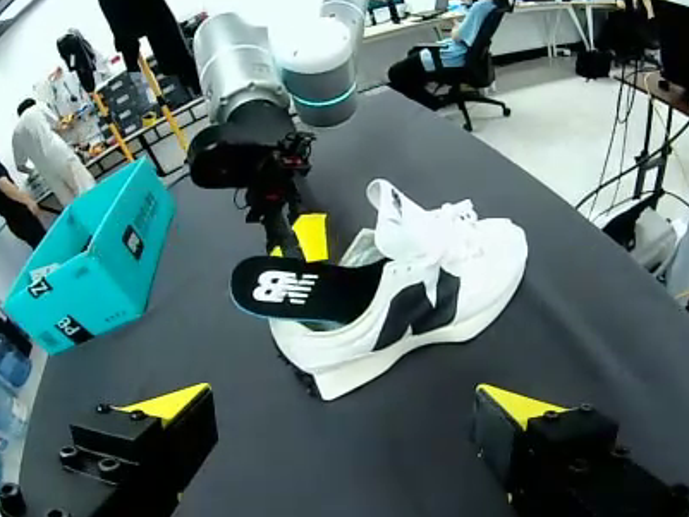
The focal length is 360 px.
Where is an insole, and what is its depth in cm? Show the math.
Position in the image: (270, 287)
Opposite edges: (230, 287), (374, 293)
Size in pixels = sqrt((374 - 230)^2 + (293 - 287)^2) = 144 px
Actual size: about 12.5 cm
Distance from the camera = focal length * actual size / size in pixels = 360 * 12.5 / 144 = 31.2 cm
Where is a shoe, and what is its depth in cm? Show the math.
Position in the image: (449, 275)
Opposite edges: (324, 399), (469, 203)
Size in pixels = sqrt((469 - 324)^2 + (399 - 203)^2) = 244 px
Actual size: about 24.9 cm
Distance from the camera = focal length * actual size / size in pixels = 360 * 24.9 / 244 = 36.7 cm
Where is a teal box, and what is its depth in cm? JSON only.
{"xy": [105, 241], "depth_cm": 50.7}
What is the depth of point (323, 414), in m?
0.34
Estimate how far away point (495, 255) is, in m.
0.36
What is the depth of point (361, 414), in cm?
32.7
